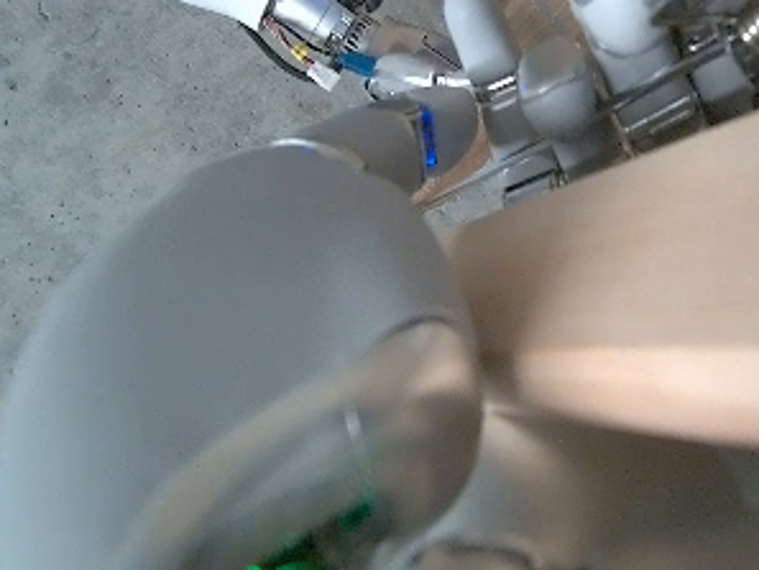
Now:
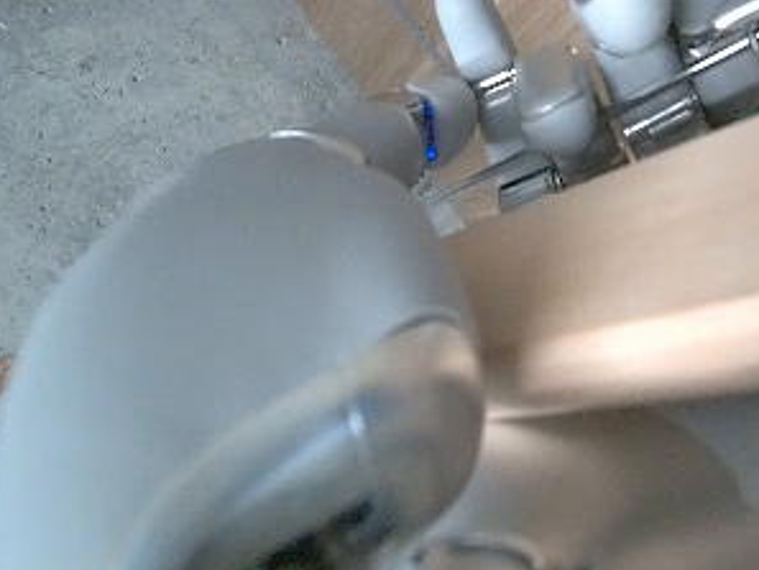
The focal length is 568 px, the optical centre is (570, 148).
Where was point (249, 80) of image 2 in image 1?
hidden
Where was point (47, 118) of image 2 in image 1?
[192, 51]
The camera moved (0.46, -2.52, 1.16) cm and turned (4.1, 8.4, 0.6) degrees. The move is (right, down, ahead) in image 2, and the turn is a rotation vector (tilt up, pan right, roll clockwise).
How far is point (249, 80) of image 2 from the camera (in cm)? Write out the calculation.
Same point in image 1: hidden, so can't triangulate
Estimated depth ≈ 69.8 cm
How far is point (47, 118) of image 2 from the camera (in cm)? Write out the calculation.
Same point in image 1: (192, 51)
Lens distortion: small, but non-square pixels can throw off triangulation
Estimated depth ≈ 59.2 cm
